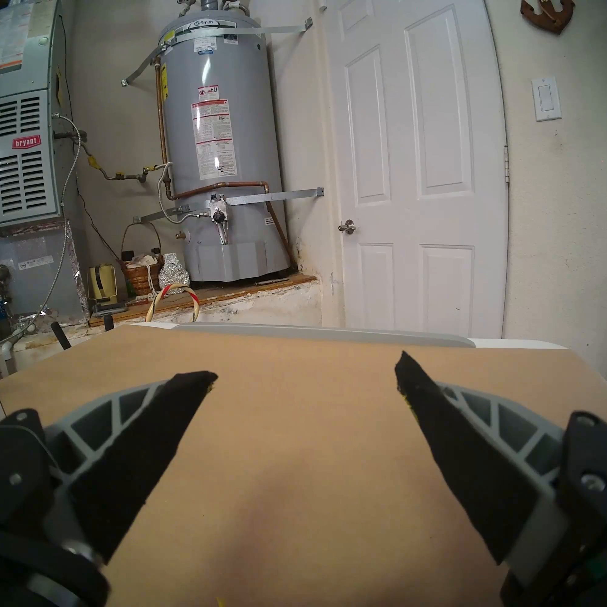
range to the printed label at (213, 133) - 139 cm
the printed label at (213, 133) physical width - 19 cm
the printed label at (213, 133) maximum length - 39 cm
